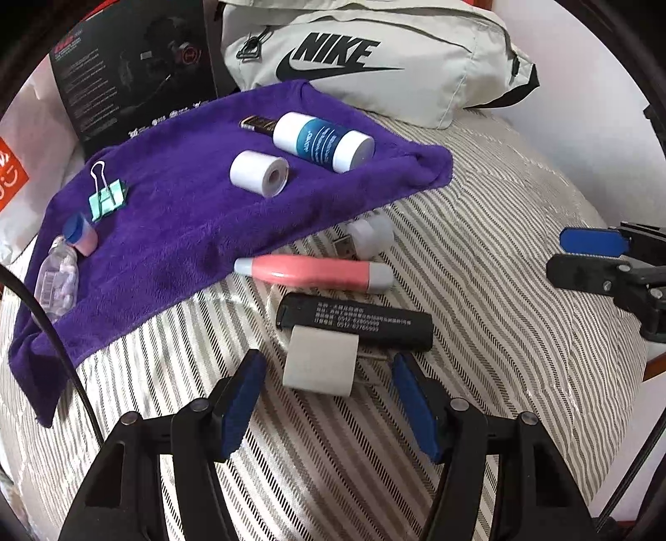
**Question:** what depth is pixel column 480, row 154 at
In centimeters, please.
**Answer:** Approx. 23.2 cm

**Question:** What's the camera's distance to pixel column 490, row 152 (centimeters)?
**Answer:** Approx. 23.8 cm

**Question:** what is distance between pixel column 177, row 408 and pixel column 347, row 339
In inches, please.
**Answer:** Approx. 3.8 in

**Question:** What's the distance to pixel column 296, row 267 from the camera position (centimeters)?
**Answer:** Approx. 13.6 cm

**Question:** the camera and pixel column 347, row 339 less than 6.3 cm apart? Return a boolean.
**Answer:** False

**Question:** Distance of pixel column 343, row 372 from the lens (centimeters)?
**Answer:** Approx. 9.8 cm

